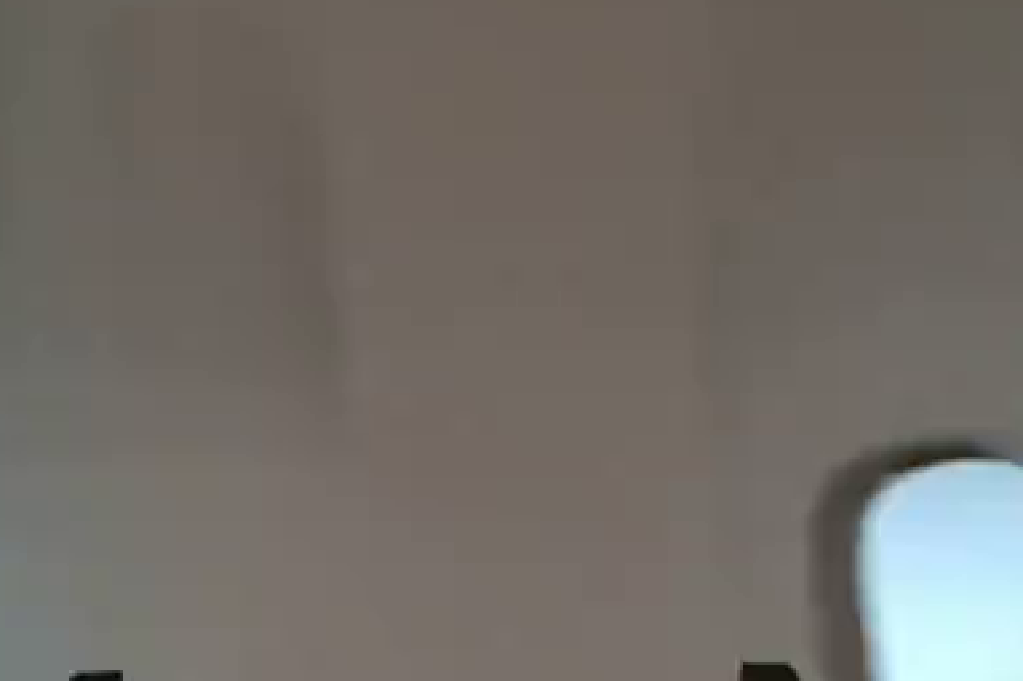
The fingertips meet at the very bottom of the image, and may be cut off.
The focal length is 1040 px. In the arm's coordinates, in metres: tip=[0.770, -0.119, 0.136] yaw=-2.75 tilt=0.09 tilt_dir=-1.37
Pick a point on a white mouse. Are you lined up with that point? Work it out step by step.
White mouse: at (981, 588)
Spot straight below the gripper: (463, 501)
Gap right in the picture: about 0.135 m
Gap up in the picture: about -0.021 m
Picture right, in the arm's axes = (cos(yaw), sin(yaw)) = (cos(-2.75), sin(-2.75)) = (-0.924, -0.382)
Picture up, in the arm's axes = (-sin(yaw), cos(yaw)) = (0.382, -0.924)
Move = gap right * picture right + gap up * picture up = 0.135 * (-0.924, -0.382) + (-0.021) * (0.382, -0.924) = (-0.133, -0.032) m
Target = tip + move = (0.770, -0.119) + (-0.133, -0.032) = (0.637, -0.151) m
Distance to move = sqrt((-0.133)^2 + (-0.032)^2) = 0.137 m
Lined up (within 0.02 m)? 0.137 >= 0.02, so no
